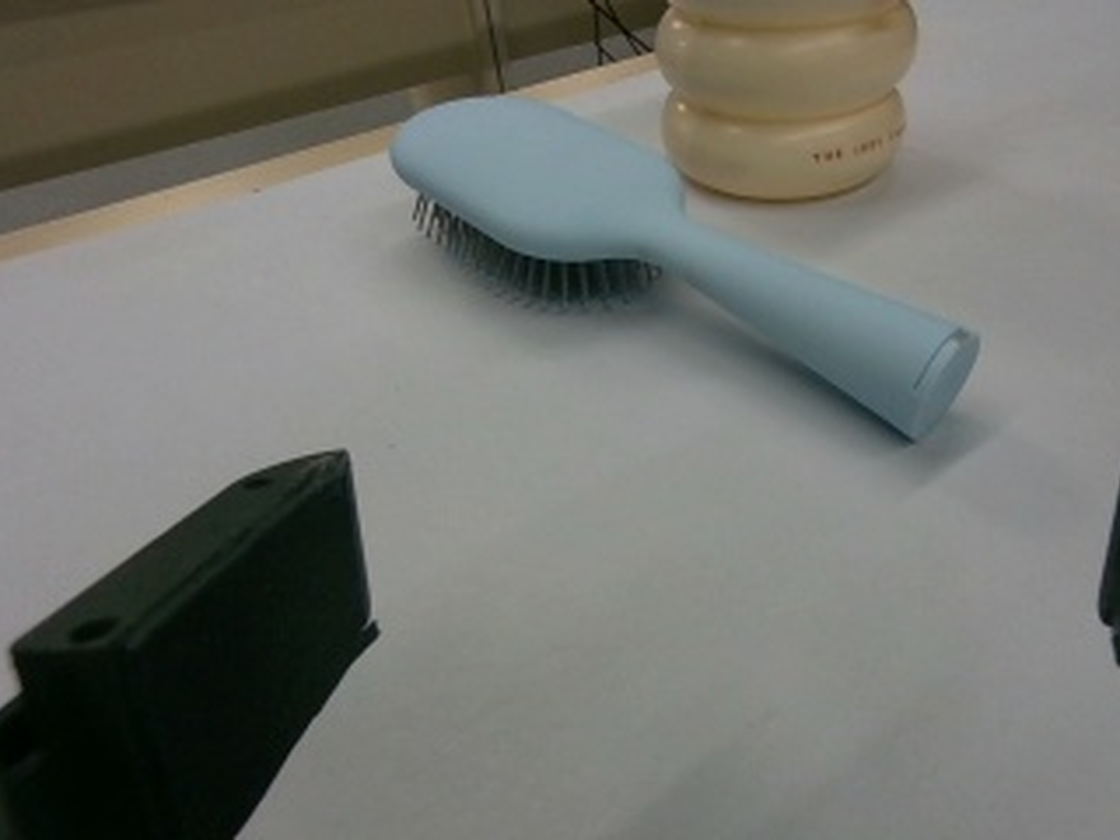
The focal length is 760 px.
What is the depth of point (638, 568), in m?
0.177
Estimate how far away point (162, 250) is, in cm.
31.3
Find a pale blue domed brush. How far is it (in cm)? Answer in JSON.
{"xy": [551, 201], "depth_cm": 24.6}
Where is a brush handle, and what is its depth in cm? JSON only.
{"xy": [880, 348], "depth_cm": 19.6}
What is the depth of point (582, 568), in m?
0.178
